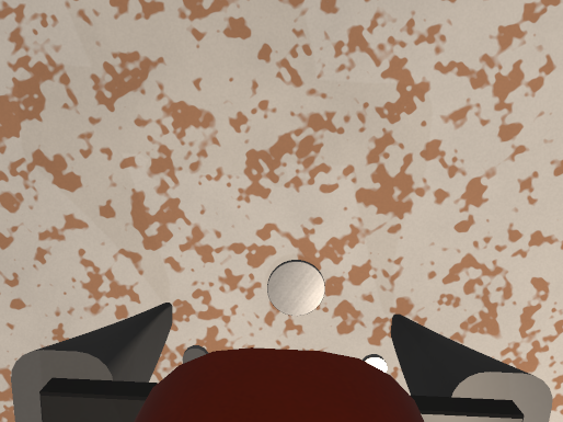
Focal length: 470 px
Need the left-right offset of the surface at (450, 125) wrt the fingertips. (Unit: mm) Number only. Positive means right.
+50
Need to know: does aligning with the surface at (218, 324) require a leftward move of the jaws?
Yes.
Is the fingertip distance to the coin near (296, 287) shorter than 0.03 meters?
Yes.
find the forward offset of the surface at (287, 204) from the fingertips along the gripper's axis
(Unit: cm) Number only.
0.6
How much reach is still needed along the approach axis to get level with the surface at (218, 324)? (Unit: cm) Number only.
0.6
